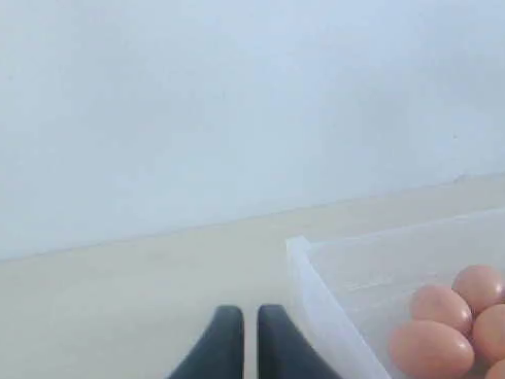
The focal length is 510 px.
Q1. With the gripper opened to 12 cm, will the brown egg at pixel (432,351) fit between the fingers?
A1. yes

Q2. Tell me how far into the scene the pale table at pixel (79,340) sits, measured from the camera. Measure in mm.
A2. 449

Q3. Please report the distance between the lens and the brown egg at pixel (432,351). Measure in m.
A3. 0.334

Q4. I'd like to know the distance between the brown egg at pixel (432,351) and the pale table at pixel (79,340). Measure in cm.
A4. 29.4

